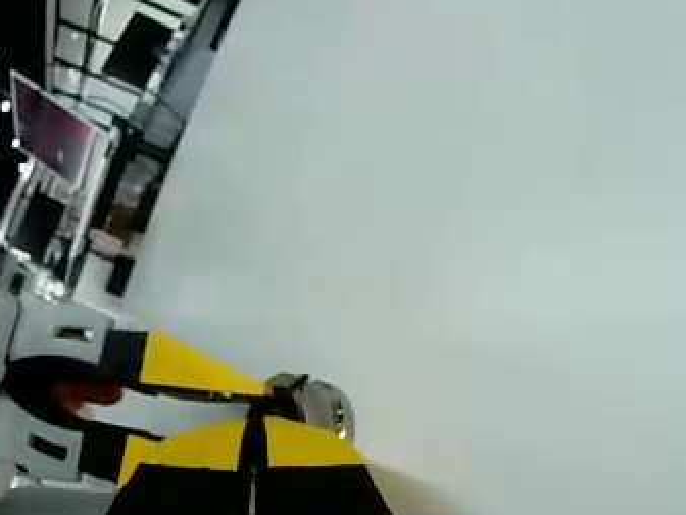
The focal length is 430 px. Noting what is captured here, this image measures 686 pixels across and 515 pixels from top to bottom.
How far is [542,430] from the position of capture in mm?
87

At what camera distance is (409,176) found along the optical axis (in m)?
0.160

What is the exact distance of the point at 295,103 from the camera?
28.7 centimetres

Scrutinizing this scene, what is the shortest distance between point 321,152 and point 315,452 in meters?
0.168

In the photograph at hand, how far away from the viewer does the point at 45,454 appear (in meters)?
0.133

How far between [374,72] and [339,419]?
6.46 inches

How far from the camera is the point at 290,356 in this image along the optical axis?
0.180 m

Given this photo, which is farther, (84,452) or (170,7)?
(170,7)

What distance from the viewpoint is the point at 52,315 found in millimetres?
159

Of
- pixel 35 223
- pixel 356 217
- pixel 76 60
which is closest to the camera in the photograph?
pixel 356 217

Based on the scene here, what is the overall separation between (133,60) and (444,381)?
2.805 metres

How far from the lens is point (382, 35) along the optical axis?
0.696 feet

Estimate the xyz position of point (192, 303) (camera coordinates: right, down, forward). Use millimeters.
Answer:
(-111, 36, 310)

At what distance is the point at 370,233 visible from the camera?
6.58 inches

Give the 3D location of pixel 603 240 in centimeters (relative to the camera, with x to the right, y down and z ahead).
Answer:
(6.3, -0.2, 9.0)

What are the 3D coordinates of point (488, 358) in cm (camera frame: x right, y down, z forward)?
(3.9, 2.7, 10.7)

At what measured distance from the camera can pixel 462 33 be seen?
0.157 m

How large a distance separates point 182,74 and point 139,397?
2105mm

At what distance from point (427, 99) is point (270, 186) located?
13.4 cm

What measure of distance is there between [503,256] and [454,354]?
0.030 meters

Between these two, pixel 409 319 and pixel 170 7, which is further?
pixel 170 7

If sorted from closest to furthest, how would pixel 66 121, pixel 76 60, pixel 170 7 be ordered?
pixel 66 121 < pixel 170 7 < pixel 76 60
